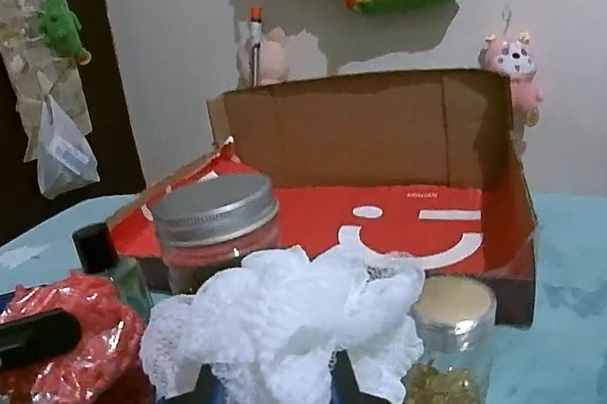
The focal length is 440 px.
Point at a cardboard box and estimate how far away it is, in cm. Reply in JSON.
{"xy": [387, 127], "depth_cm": 48.7}
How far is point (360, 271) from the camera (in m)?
0.138
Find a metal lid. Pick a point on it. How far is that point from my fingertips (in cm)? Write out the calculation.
Where the fingertips would meet: at (278, 371), depth ≈ 12.9 cm
Metal lid: at (219, 209), depth ≈ 17.4 cm
Forward = object depth - fingertip depth = 17.4 - 12.9 = 4.5 cm
Right of the fingertips ≈ -2.3 cm
Down from the fingertips ≈ -5.2 cm
Total distance = √(forward² + right² + down²) = √(4.5² + (-2.3)² + (-5.2)²) = 7.3 cm
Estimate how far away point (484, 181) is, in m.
0.460
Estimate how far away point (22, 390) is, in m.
0.154
